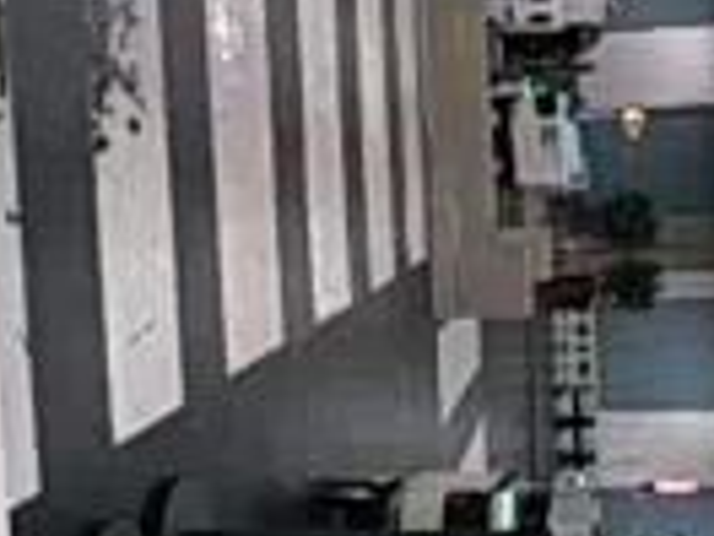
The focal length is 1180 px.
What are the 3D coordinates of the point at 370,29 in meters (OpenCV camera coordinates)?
(0.060, -1.042, 5.109)

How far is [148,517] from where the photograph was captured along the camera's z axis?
2.658m

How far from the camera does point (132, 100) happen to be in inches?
103.93

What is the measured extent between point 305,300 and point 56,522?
1838 mm

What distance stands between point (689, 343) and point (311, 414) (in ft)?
23.629

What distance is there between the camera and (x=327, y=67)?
171.72 inches

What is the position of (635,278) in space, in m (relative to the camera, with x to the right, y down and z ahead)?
(2.504, 0.094, 10.509)

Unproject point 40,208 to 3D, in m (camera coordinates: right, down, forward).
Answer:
(-0.587, -0.112, 2.200)

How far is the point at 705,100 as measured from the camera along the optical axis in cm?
1017.4

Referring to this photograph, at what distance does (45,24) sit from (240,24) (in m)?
1.180

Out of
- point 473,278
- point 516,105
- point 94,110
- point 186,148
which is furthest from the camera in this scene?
point 516,105

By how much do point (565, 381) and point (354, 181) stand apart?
6.390 metres

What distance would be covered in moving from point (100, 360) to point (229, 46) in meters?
1.189

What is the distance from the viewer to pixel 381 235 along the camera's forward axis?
17.225 feet

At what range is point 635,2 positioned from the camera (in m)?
10.230

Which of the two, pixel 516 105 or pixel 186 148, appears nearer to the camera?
pixel 186 148

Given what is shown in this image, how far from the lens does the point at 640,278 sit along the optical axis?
10.489 meters

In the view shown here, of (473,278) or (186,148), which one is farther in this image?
(473,278)

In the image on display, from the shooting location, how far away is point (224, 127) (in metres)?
3.246

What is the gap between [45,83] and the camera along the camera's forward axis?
224.1 centimetres

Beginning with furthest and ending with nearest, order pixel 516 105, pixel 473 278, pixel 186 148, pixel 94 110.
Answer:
1. pixel 516 105
2. pixel 473 278
3. pixel 186 148
4. pixel 94 110

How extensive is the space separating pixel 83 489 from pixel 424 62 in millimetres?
4530
